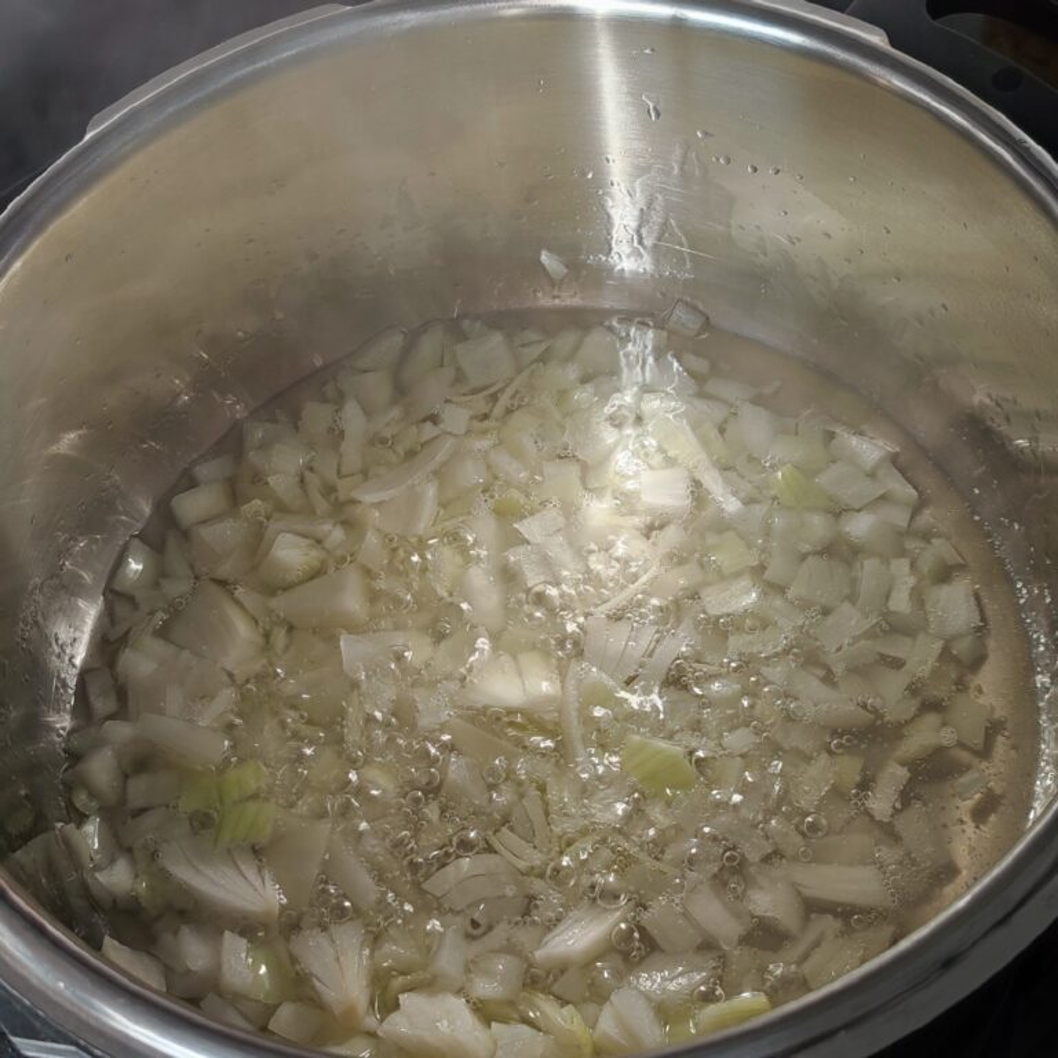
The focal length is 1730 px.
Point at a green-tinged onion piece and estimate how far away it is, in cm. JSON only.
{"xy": [730, 1013], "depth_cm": 33.5}
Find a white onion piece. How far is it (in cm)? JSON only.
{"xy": [222, 879], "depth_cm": 36.8}
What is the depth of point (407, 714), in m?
0.39
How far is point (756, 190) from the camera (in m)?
0.44
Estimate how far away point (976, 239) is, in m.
0.40
